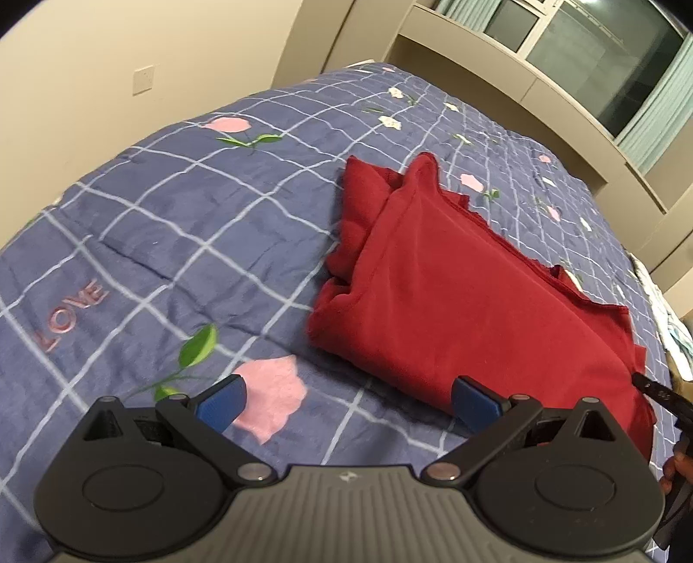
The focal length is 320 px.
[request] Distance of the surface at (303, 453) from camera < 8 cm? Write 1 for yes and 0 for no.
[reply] 0
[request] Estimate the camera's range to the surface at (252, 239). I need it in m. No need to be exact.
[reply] Roughly 0.22 m.
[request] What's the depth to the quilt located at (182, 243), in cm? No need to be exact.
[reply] Roughly 19 cm.
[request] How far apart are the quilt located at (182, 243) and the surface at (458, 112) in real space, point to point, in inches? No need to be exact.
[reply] Roughly 36 in.
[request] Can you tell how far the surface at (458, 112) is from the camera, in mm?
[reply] Roughly 827 mm.
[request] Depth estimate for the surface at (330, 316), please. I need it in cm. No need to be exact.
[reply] Roughly 16 cm.
